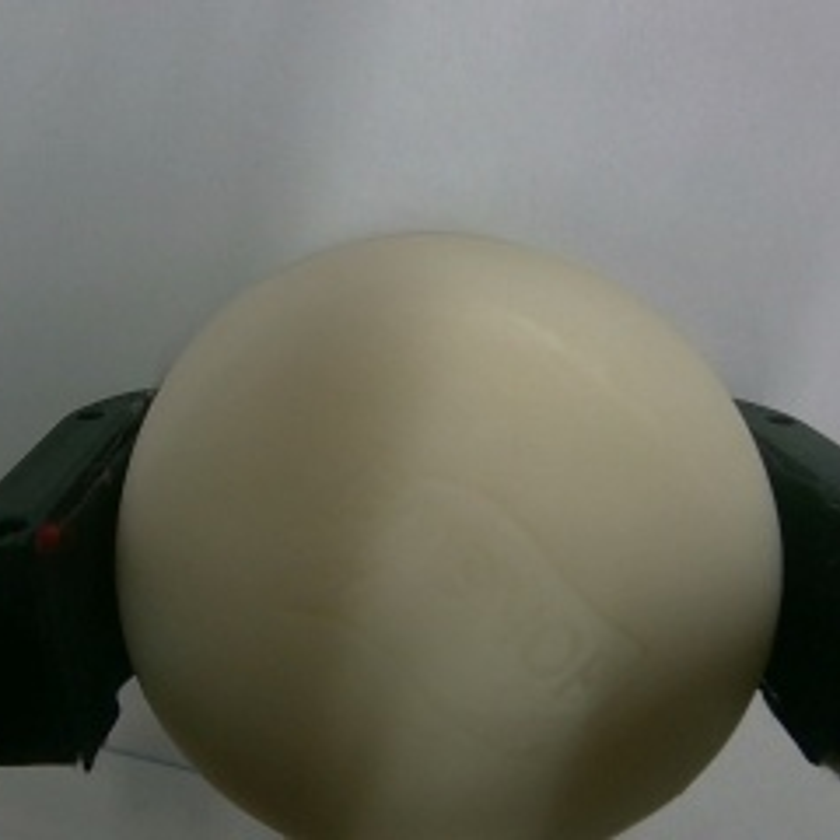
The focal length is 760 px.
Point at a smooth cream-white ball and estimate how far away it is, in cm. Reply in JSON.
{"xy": [449, 551], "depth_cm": 6.7}
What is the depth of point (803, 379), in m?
0.104
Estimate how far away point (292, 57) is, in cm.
9.6
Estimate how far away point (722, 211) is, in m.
0.099
